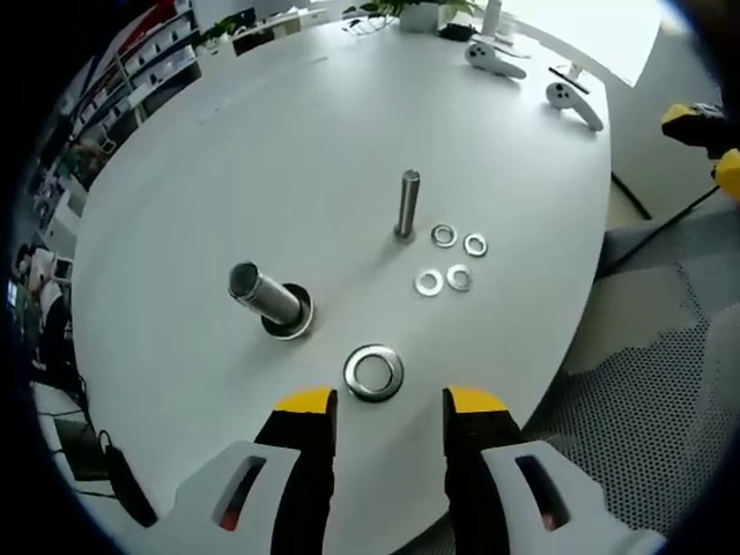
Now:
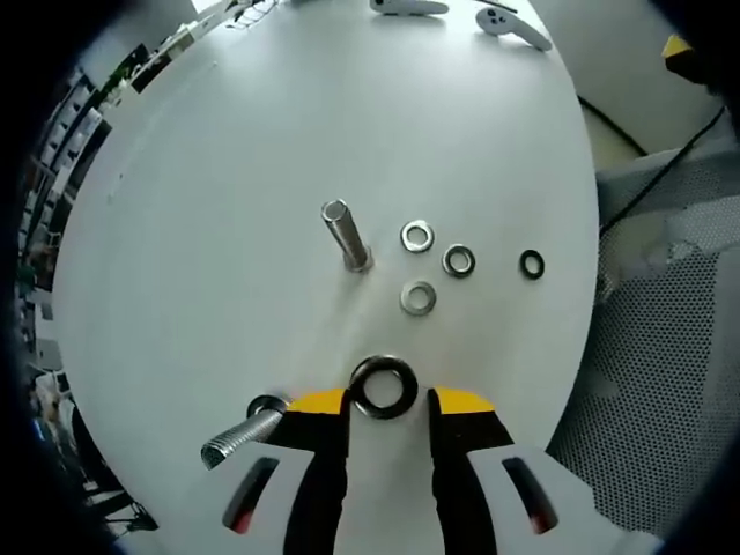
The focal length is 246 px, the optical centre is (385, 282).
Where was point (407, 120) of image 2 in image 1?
[462, 159]
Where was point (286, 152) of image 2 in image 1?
[365, 151]
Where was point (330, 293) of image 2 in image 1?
[366, 253]
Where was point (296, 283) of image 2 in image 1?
[343, 239]
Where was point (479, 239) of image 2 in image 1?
[494, 255]
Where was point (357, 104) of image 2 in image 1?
[429, 137]
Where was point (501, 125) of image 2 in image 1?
[534, 183]
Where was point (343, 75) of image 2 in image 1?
[425, 112]
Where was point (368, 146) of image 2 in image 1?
[428, 167]
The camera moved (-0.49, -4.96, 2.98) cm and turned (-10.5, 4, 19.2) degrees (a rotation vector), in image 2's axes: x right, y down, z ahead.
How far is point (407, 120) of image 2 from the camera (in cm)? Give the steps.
In image 1: (462, 159)
Lens distortion: too large to triangulate
Depth ≈ 16.0 cm
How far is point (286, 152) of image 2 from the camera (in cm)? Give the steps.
In image 1: (365, 151)
Lens distortion: too large to triangulate
Depth ≈ 15.7 cm
